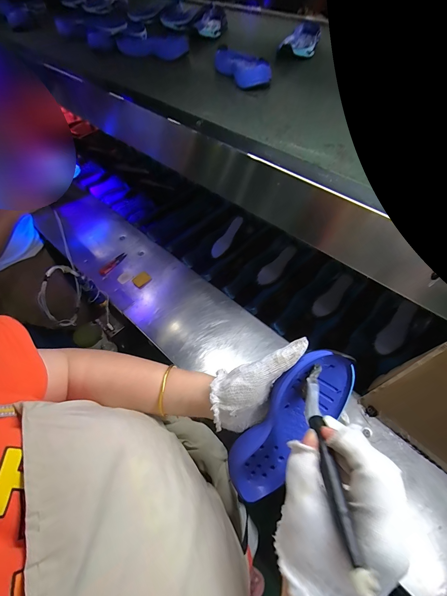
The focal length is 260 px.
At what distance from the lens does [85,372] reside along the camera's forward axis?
0.30m

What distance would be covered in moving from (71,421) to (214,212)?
944mm

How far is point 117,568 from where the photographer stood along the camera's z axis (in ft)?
0.50

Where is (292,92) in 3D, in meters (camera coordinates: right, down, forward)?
(0.137, -0.408, 0.509)

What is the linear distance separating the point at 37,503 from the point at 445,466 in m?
0.68

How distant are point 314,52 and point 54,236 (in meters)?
1.00

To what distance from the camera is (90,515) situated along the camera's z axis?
15.8 centimetres

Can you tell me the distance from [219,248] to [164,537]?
2.625ft

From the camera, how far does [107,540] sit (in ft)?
0.52

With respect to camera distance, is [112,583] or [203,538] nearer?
[112,583]

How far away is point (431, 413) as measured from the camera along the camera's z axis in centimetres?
49.8

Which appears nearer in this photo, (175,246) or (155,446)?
(155,446)

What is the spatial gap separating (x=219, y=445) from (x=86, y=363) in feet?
0.84

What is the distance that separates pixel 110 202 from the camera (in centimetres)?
110.3

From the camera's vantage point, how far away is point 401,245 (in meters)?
0.59

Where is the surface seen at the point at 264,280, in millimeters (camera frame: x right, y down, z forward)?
(134, -57, 835)

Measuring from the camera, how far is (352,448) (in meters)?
0.19

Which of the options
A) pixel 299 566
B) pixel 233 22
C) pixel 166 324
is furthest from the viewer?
pixel 233 22

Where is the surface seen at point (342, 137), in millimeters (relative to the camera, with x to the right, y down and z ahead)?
(189, -253, 405)

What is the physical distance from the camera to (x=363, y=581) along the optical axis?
0.477 feet

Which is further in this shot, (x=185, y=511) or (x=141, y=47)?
(x=141, y=47)

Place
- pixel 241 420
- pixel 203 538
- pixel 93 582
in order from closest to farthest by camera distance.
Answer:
pixel 93 582 < pixel 203 538 < pixel 241 420

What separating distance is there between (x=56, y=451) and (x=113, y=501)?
0.05 m
